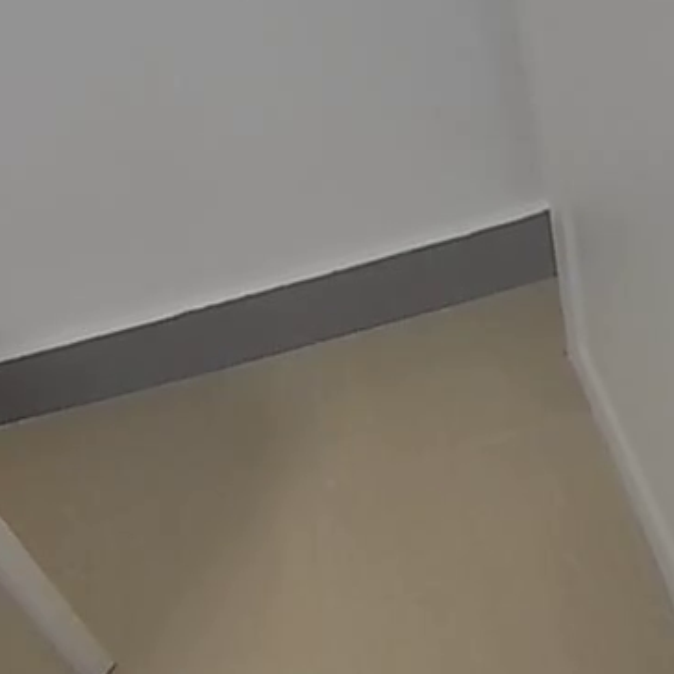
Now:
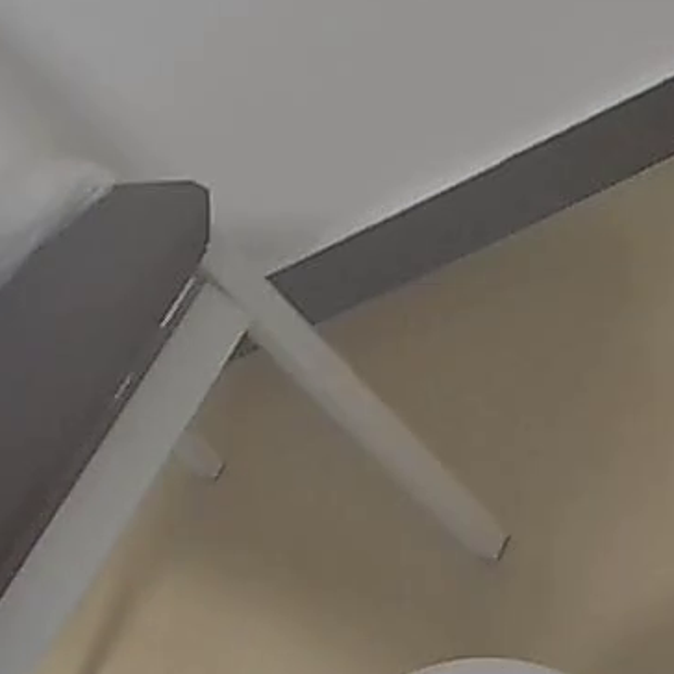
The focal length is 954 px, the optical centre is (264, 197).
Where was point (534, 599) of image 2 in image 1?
out of view
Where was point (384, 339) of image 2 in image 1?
[22, 463]
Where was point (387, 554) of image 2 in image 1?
[1, 664]
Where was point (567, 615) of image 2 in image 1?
out of view
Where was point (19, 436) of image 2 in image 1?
out of view
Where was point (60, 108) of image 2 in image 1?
out of view
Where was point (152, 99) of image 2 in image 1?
out of view
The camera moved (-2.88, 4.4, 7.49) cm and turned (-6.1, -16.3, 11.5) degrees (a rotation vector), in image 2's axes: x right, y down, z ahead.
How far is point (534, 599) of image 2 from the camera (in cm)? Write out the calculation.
Match in image 1: out of view, so can't triangulate
Depth by eye ≈ 71.4 cm
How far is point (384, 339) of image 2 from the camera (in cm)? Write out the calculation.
Match in image 1: (22, 463)
Lens distortion: too large to triangulate
Depth by eye ≈ 102.6 cm
